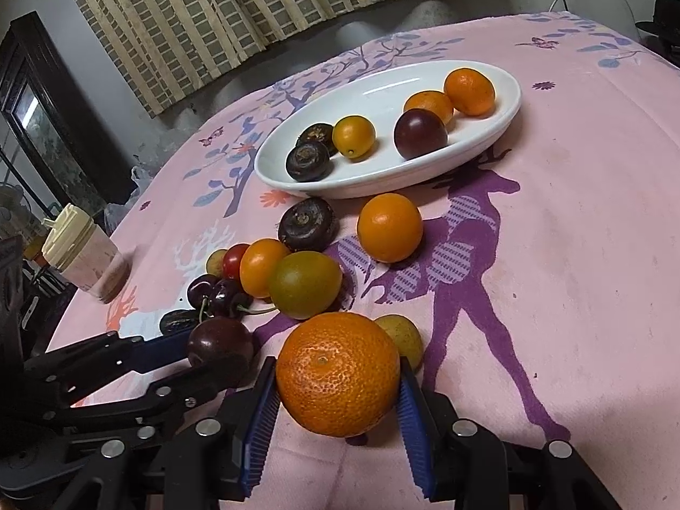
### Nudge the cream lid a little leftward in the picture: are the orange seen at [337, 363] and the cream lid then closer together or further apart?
further apart

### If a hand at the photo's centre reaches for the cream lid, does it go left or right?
left

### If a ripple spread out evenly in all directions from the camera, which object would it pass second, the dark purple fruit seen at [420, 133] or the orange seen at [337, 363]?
the dark purple fruit

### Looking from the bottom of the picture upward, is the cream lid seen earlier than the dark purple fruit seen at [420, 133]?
yes

